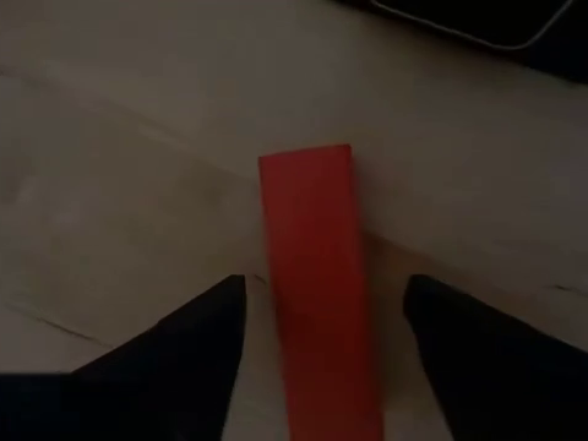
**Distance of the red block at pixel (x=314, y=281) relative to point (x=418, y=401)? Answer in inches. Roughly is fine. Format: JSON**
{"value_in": 2}

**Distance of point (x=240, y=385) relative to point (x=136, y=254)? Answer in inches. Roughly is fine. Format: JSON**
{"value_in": 2}

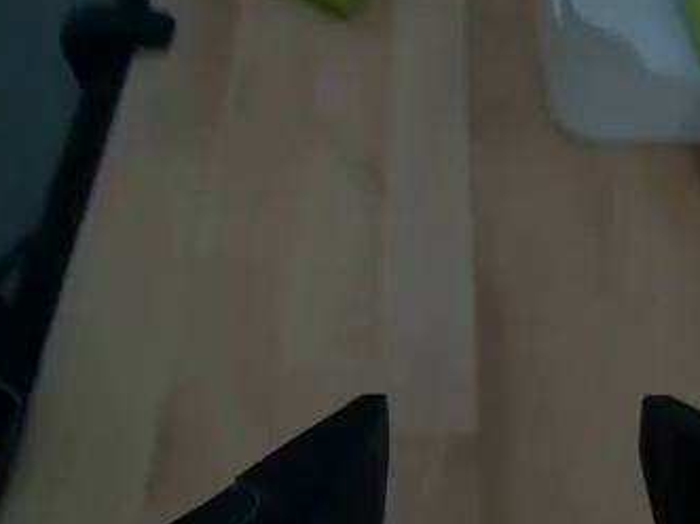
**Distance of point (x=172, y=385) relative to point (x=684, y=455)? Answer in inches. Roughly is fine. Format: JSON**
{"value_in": 10}

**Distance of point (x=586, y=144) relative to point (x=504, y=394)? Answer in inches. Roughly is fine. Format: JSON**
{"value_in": 6}

